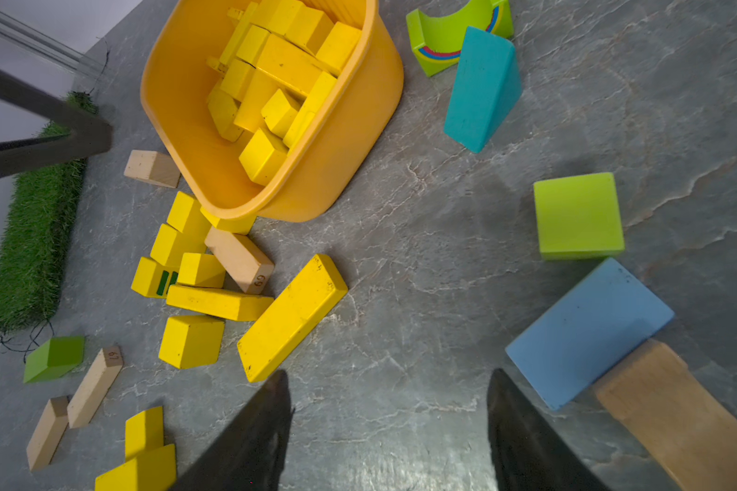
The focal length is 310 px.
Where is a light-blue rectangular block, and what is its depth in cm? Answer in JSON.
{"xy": [611, 313], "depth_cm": 12.8}
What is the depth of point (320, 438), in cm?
19.4
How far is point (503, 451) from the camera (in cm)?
8.1
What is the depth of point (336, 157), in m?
0.194
